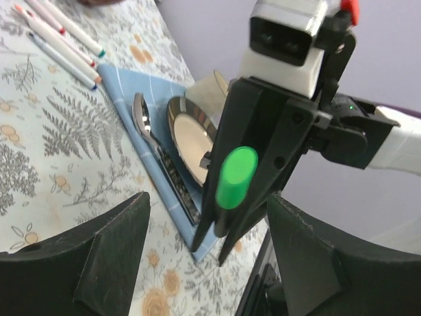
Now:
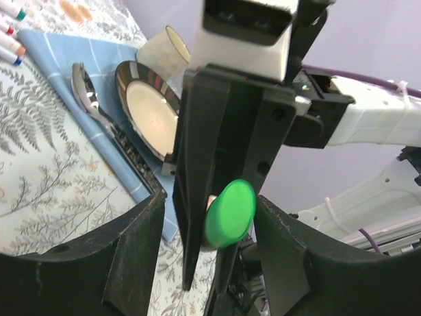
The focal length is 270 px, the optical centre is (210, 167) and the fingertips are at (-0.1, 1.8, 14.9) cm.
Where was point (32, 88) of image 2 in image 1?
[101, 109]
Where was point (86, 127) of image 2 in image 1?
[138, 146]
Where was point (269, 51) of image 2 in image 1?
[300, 70]
